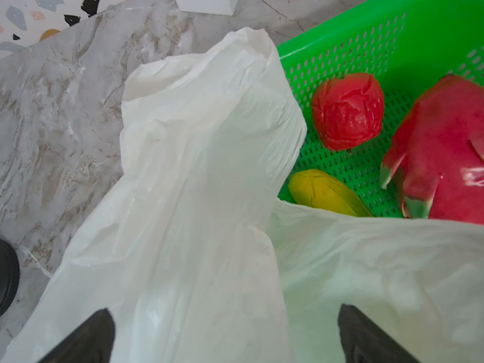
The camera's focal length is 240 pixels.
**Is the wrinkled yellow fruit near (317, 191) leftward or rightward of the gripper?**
right

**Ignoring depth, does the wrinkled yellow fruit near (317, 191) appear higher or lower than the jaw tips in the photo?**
higher

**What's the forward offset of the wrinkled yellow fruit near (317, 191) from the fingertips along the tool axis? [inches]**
approx. 5.8 inches

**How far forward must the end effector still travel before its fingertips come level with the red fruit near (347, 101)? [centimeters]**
approx. 17.1 centimeters

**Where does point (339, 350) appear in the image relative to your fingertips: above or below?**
below

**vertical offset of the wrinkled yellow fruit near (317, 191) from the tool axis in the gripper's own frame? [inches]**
0.8 inches down

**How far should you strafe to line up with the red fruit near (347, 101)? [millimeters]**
117 millimeters to the right

